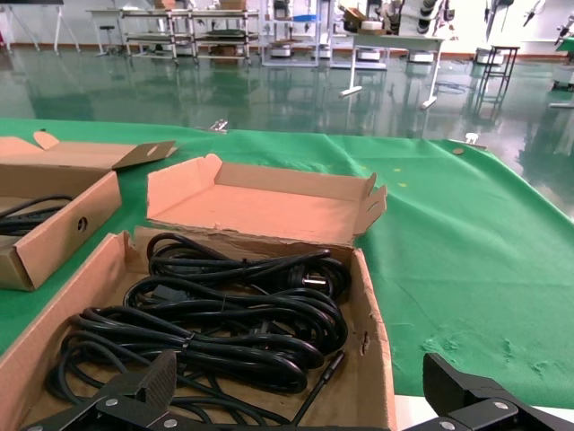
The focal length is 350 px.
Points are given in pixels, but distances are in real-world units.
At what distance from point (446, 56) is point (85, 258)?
15.757 ft

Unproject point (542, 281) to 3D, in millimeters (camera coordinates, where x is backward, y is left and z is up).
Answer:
(-348, -254, -65)

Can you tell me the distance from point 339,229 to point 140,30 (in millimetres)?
5583

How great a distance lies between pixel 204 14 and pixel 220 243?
4.812 meters

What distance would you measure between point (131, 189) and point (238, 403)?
1.242ft

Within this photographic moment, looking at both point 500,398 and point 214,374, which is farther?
point 214,374

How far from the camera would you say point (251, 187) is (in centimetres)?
51.7

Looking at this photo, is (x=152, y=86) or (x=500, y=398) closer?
(x=500, y=398)

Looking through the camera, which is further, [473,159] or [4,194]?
[473,159]

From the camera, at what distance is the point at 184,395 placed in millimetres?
252

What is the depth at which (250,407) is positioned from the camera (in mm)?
237

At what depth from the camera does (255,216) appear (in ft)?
1.415

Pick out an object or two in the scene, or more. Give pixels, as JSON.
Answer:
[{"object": "cords", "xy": [224, 331]}]

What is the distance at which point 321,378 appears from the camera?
24.7 cm

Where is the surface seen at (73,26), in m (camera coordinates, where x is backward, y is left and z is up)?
(-4.983, 3.082, 2.733)

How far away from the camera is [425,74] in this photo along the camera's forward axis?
153.69 inches

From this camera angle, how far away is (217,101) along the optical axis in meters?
3.324

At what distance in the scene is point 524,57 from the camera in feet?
14.165
